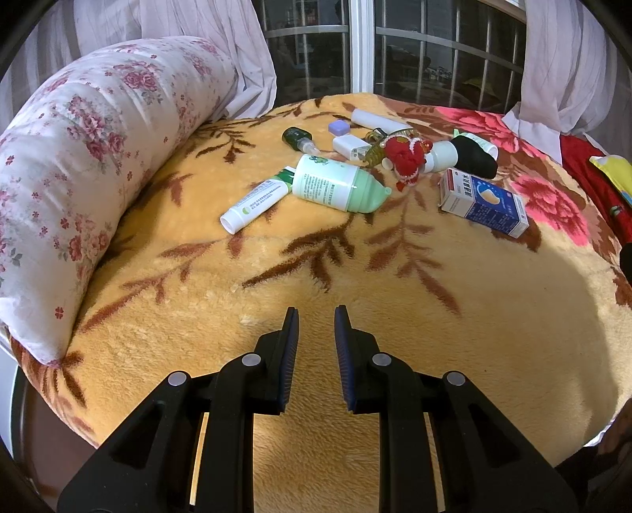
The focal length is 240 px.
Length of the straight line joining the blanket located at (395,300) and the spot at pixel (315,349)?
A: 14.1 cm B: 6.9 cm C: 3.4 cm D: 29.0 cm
B
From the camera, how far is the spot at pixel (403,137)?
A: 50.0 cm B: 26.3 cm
B
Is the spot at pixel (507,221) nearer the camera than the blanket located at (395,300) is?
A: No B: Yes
A
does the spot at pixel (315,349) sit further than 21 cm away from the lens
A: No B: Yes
A
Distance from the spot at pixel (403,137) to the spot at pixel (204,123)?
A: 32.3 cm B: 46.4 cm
B
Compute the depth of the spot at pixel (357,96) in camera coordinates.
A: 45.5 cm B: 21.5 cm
A
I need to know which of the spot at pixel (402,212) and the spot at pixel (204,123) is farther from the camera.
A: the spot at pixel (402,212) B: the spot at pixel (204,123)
B
